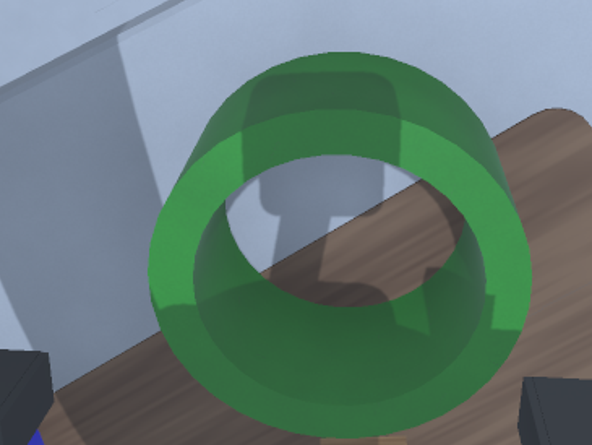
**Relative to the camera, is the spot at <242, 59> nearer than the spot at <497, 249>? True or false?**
false

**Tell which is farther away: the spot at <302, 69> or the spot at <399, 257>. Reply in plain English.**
Of the spot at <302, 69> and the spot at <399, 257>, the one farther from the camera is the spot at <399, 257>.

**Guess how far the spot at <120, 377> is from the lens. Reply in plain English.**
The picture puts the spot at <120, 377> at a depth of 29.4 centimeters.

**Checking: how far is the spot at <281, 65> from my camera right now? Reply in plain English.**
As far as I can tell, the spot at <281, 65> is 23.2 centimeters from the camera.

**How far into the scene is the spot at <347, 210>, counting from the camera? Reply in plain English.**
In camera coordinates, the spot at <347, 210> has a depth of 25.6 centimeters.

